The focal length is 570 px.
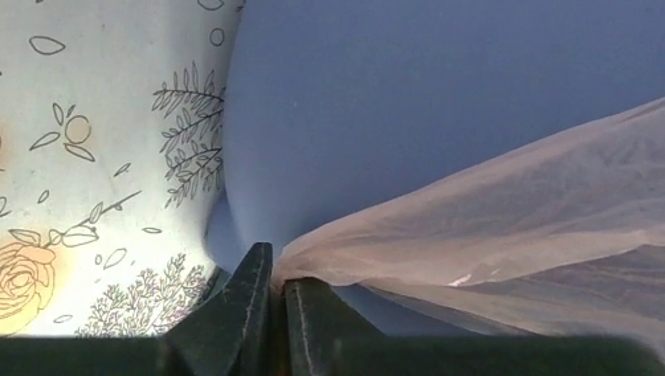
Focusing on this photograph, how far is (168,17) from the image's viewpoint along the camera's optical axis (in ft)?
0.507

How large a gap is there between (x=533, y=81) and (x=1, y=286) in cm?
13.1

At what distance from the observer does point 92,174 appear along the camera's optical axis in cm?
14.9

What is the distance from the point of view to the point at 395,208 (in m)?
0.124

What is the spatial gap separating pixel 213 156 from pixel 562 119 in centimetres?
11.7

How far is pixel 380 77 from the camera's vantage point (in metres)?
0.131

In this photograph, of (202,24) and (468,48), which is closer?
(468,48)

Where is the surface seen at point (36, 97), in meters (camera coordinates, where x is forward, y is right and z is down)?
(0.127, -0.069, -0.021)

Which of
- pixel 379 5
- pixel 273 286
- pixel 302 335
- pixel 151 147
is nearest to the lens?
pixel 302 335

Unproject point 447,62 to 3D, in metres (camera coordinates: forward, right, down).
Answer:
(0.122, 0.024, -0.027)

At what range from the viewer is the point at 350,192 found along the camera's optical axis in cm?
13.6

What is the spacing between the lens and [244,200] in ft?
0.549

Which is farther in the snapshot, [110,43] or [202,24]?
[202,24]

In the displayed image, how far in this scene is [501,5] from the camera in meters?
0.116

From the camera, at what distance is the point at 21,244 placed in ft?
0.447

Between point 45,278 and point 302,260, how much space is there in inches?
2.84

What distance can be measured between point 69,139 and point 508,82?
10.4cm

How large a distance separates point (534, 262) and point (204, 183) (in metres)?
0.116

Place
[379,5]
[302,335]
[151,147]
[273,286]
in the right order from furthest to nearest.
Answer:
[151,147] → [379,5] → [273,286] → [302,335]

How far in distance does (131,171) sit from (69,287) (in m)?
0.037

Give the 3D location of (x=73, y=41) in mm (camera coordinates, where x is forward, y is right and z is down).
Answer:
(131, -62, -35)

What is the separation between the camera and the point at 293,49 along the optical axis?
14.7 cm

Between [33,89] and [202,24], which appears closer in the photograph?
[33,89]
